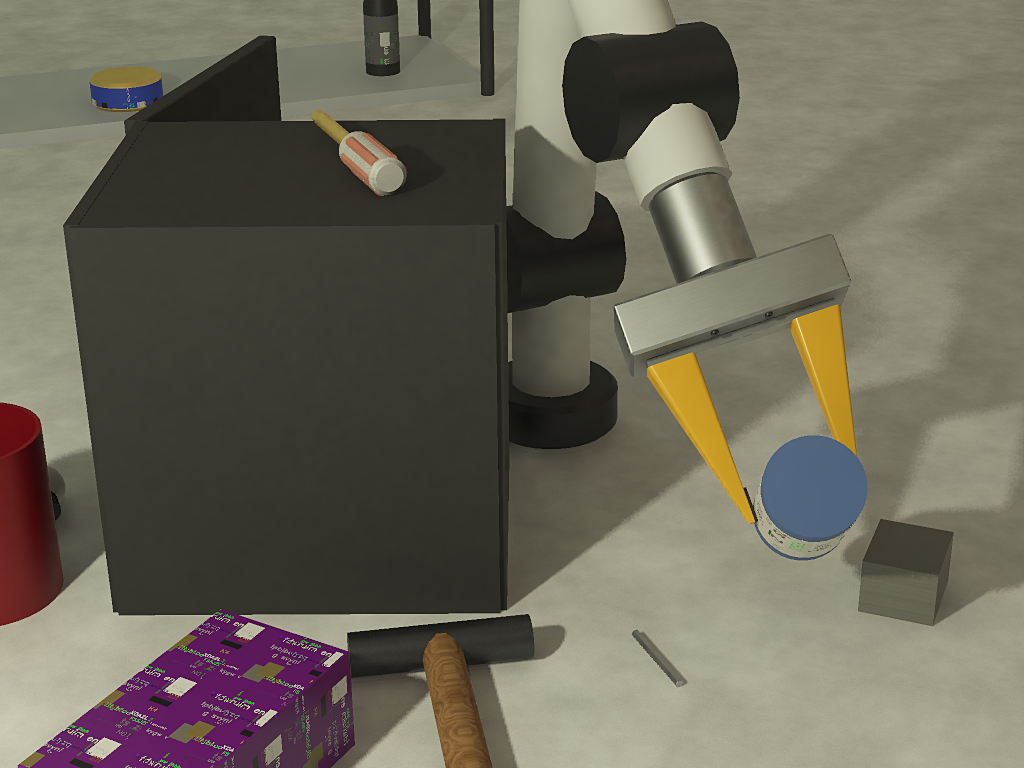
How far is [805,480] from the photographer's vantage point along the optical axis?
3.141 ft

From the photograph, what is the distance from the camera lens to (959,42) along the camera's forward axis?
236.9cm

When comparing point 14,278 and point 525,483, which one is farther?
point 14,278

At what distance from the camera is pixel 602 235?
1.25 m

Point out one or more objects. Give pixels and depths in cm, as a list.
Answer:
- screwdriver (365, 156): 102.1 cm

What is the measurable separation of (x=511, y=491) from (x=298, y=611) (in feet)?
0.68

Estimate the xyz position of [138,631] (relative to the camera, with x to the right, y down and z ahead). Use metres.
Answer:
(-0.234, 0.155, 1.074)

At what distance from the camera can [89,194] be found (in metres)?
1.03

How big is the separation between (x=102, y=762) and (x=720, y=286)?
444mm

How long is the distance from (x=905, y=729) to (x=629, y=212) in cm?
87.4

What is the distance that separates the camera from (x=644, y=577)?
3.692ft

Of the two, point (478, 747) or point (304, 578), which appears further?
point (304, 578)

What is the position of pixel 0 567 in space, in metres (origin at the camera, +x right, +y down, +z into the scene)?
(-0.317, 0.114, 1.065)

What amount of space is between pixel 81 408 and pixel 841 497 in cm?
66.5

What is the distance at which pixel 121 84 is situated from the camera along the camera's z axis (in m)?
2.03

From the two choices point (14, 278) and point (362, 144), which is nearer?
point (362, 144)

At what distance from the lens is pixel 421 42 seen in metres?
2.33

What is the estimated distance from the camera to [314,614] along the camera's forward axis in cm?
108.9
